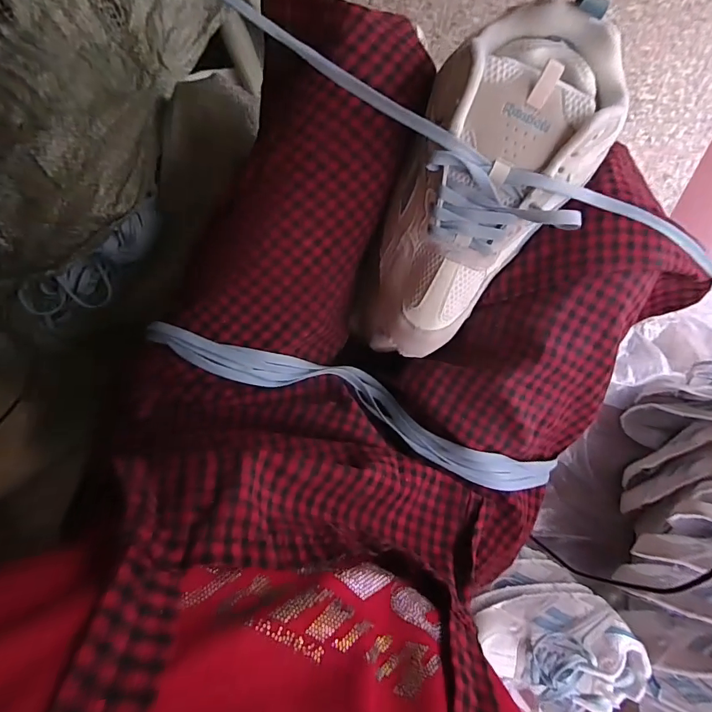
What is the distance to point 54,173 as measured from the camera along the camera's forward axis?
386 millimetres

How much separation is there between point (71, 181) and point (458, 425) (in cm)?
39.7

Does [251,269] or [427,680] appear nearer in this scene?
[427,680]

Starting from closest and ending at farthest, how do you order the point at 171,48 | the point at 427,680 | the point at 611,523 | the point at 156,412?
the point at 427,680 → the point at 156,412 → the point at 171,48 → the point at 611,523

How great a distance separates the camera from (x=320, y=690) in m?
0.189

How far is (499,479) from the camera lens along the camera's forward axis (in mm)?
348

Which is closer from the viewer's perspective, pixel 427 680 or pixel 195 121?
pixel 427 680

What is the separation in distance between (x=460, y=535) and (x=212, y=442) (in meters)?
0.196

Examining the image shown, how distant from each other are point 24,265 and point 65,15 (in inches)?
9.54

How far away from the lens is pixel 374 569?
0.254 metres

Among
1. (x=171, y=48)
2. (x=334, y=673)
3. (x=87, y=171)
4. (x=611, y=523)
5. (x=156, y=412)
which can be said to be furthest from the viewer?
(x=611, y=523)

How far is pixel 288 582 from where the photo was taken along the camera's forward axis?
22.2 centimetres

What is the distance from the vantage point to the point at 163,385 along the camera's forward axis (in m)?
0.338

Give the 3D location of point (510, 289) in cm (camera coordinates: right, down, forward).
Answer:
(11.9, -5.1, 33.4)

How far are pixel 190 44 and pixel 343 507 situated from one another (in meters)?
0.552

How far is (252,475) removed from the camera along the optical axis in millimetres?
253

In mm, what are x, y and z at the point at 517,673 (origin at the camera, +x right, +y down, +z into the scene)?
(213, 420, 577)

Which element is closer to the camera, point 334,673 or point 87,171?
point 334,673

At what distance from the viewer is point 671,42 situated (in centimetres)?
79.0

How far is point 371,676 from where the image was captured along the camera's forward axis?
8.00 inches

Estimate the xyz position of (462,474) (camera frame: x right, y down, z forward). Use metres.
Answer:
(0.084, 0.094, 0.347)

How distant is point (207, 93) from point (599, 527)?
32.99 inches

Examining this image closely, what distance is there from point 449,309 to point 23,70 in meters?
0.439
